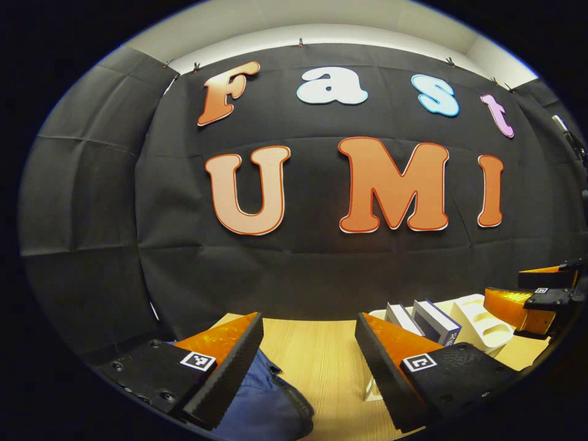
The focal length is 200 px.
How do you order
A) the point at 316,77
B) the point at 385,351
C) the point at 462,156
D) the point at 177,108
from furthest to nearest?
the point at 177,108 > the point at 316,77 > the point at 462,156 > the point at 385,351

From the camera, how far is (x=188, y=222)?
67.9 centimetres

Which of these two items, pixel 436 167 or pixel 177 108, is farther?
pixel 177 108

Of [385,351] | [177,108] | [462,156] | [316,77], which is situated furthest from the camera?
[177,108]

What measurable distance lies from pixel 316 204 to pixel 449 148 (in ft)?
1.669

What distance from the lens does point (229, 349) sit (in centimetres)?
8.3

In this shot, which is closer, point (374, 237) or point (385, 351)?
point (385, 351)

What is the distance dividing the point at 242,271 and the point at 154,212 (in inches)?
16.85

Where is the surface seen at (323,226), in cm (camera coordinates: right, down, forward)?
(8.8, 2.0, 58.7)

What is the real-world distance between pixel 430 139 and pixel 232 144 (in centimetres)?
66.7

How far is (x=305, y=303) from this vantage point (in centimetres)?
65.5

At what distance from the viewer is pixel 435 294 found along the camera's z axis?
0.552 metres

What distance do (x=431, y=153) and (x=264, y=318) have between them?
92.0cm

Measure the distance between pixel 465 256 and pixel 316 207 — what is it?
23.22 inches

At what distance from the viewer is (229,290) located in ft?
2.313

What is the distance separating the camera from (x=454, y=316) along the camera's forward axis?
0.340 m

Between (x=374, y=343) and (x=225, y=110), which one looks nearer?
(x=374, y=343)

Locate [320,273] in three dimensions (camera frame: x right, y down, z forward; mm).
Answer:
(85, 200, 623)

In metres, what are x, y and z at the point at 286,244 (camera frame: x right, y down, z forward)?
(-0.023, 0.089, 0.627)

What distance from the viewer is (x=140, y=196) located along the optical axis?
0.573 metres

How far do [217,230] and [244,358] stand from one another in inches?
25.63

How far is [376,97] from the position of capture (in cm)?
50.5

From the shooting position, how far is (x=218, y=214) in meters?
0.666
